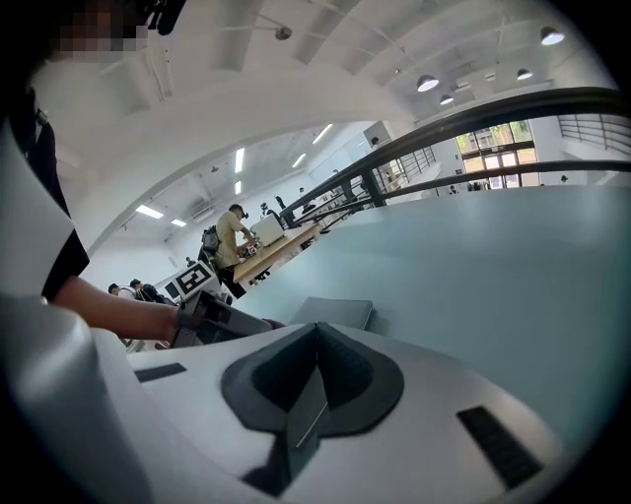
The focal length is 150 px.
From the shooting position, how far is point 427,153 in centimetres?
468.9

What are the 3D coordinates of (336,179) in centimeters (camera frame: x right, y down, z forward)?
(13.1, -47.3, 94.4)

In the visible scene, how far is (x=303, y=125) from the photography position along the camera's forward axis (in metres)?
2.186

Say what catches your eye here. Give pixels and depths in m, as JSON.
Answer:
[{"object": "distant workbench", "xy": [266, 258], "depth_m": 1.102}]

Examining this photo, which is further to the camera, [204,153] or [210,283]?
[204,153]

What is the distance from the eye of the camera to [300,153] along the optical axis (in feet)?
16.747

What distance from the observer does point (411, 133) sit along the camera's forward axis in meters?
0.462

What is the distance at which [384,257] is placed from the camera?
332 mm

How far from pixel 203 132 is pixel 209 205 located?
4.313 meters

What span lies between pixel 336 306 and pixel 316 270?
0.694 feet

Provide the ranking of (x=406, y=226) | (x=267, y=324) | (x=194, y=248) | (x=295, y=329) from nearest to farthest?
(x=295, y=329), (x=267, y=324), (x=406, y=226), (x=194, y=248)

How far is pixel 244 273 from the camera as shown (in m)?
1.027

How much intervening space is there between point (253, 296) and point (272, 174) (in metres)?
5.955

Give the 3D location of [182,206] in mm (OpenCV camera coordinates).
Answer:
(-4677, -1507, 4013)

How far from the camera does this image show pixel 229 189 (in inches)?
194.83

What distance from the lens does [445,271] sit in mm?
200

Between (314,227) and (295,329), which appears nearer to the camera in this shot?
(295,329)

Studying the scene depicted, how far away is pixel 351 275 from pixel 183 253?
663.5 cm
